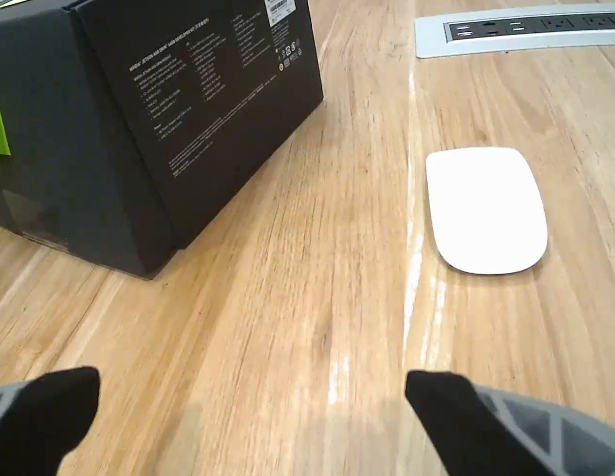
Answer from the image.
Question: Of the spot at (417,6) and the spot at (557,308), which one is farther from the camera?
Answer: spot at (417,6)

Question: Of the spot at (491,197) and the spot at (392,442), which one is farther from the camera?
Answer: spot at (491,197)

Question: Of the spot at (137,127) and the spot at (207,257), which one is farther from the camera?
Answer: spot at (207,257)

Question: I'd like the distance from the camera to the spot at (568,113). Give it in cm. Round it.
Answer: 34

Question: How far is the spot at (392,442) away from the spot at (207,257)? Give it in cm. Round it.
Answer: 16

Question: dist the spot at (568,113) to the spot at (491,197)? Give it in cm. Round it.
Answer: 13

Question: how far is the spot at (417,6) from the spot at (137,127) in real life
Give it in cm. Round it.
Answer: 46

